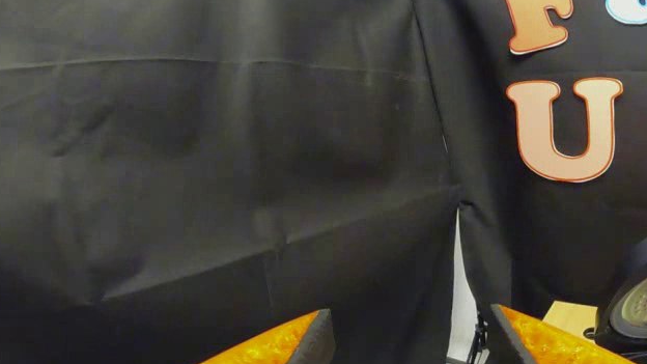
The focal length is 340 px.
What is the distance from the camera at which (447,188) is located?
1032mm

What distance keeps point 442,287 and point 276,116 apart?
90.8 cm

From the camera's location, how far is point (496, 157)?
96.9 centimetres

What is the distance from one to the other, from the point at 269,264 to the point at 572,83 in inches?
35.07

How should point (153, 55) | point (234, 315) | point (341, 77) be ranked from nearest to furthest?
point (153, 55)
point (234, 315)
point (341, 77)

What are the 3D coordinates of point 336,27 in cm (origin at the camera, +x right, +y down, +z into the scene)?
(1.4, -43.8, 75.4)

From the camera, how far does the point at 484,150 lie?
3.228ft

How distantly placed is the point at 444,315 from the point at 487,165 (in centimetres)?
69.3

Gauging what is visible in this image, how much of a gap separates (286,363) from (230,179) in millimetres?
473

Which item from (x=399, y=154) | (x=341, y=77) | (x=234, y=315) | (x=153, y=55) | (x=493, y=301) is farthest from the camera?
(x=493, y=301)

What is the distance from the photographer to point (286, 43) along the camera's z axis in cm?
63.4

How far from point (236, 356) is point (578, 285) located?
42.19 inches

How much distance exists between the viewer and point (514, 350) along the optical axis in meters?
0.09

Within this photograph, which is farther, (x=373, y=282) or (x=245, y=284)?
(x=373, y=282)

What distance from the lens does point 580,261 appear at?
73.8cm

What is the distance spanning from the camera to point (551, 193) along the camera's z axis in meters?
0.80

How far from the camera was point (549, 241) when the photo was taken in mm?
839

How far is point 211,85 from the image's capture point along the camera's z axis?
1.695ft

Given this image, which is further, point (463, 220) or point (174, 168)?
point (463, 220)

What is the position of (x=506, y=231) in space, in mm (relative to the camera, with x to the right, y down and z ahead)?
(627, 206, 1016)

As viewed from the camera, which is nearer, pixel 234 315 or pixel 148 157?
pixel 148 157

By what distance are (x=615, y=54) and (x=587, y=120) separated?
22.6 centimetres

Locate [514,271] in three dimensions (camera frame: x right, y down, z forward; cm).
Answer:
(68.5, 38.8, 103.4)
